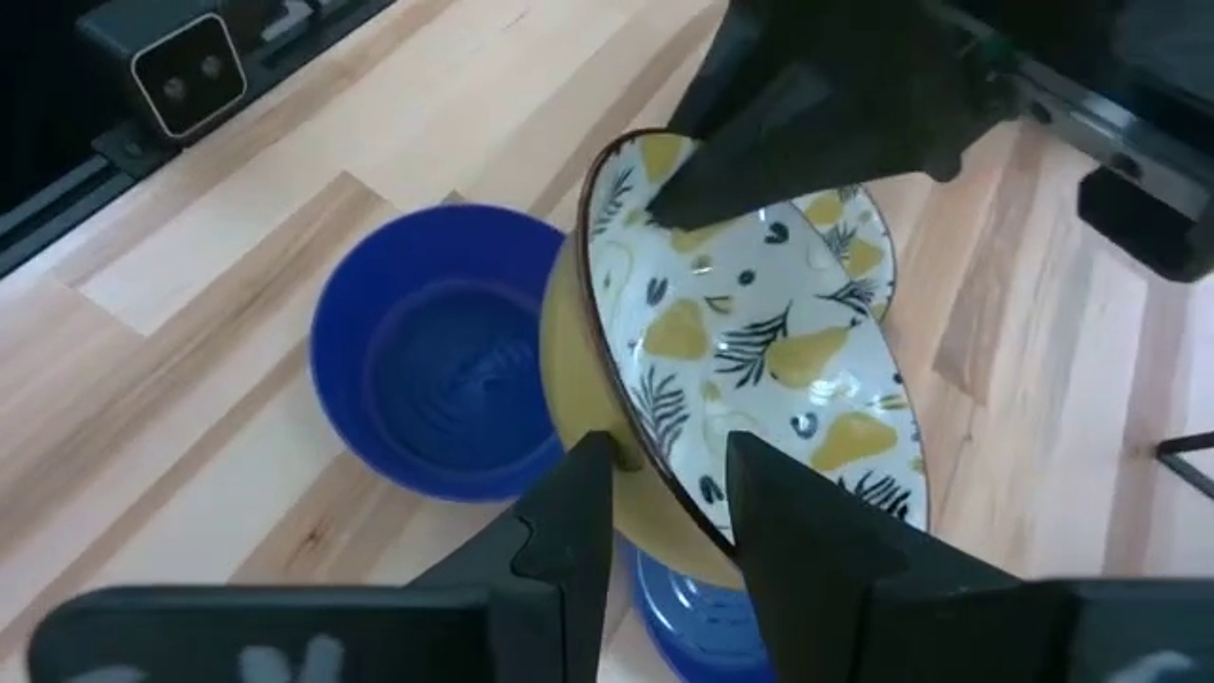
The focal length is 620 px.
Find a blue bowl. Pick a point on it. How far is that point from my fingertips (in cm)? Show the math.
Where the fingertips would meet: pixel (669, 449), depth ≈ 10.9 cm
Blue bowl: pixel (427, 310), depth ≈ 26.9 cm
Ahead = object depth - fingertip depth = 26.9 - 10.9 = 16.0 cm
Right of the fingertips ≈ -9.0 cm
Down from the fingertips ≈ -3.3 cm
Total distance = sqrt(ahead^2 + right^2 + down^2) = sqrt(16.0^2 + (-9.0)^2 + (-3.3)^2) = 18.7 cm
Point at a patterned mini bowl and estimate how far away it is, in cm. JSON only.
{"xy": [710, 334], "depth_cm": 18.5}
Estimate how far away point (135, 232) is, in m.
0.25
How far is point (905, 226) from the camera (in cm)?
38.2
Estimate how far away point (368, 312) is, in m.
0.25
